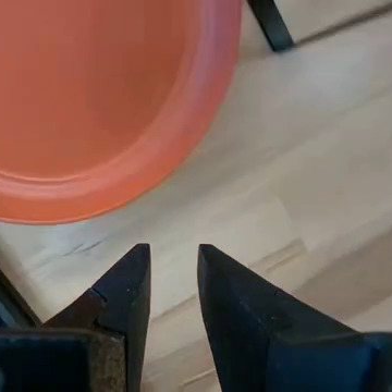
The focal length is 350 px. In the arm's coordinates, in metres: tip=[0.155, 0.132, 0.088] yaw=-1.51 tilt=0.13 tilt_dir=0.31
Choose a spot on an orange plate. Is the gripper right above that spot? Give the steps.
Orange plate: at (14, 99)
Spot straight below the gripper: (169, 192)
Gap right in the image ≈ -0.085 m
Gap up in the image ≈ 0.054 m
Image right, in the arm's axes = (cos(yaw), sin(yaw)) = (cos(-1.51), sin(-1.51)) = (0.061, -0.998)
Image up, in the arm's axes = (-sin(yaw), cos(yaw)) = (0.998, 0.061)
Move = gap right * image right + gap up * image up = -0.085 * (0.061, -0.998) + 0.054 * (0.998, 0.061) = (0.049, 0.088) m
Target = tip + move = (0.155, 0.132) + (0.049, 0.088) = (0.204, 0.220) m
Length of the move = sqrt(0.049^2 + 0.088^2) = 0.101 m
Lined up (within 0.02 m)? 0.101 >= 0.02, so no
